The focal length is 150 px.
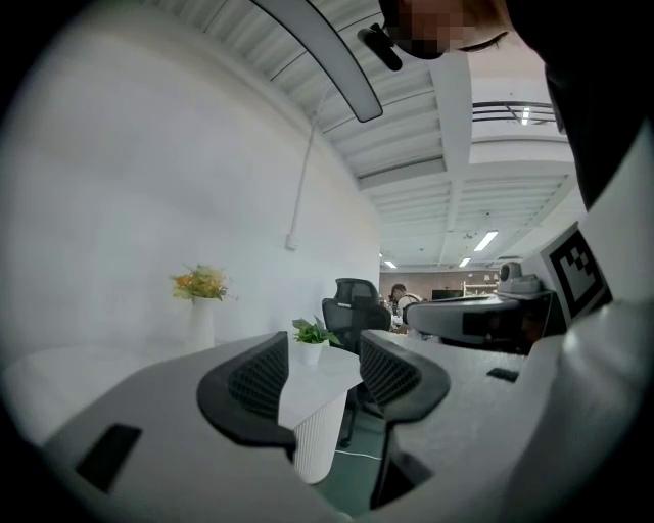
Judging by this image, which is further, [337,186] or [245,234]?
[337,186]

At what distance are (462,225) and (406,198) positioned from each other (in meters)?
1.671

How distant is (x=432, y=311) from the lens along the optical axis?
11.8cm

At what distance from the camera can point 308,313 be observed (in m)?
1.080

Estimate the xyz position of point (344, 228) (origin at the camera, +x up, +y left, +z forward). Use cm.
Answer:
(33.4, -19.4, 164.5)

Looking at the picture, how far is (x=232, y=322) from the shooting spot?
2.093ft

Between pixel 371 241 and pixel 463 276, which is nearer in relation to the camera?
pixel 371 241

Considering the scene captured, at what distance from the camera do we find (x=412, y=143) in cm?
137.5

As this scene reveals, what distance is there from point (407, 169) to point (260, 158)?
1.845 metres

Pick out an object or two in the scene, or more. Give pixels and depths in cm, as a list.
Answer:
- plant (312,331): 57.0 cm

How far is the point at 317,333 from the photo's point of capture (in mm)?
573

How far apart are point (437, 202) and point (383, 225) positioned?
139.3cm

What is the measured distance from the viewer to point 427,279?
5963mm

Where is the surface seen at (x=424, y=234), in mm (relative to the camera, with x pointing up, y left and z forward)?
(653, -2596, 3668)

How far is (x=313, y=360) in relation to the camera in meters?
0.550

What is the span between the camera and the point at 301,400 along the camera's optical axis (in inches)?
12.54

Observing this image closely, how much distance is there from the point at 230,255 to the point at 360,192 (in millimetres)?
2028

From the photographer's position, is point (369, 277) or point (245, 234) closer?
point (245, 234)
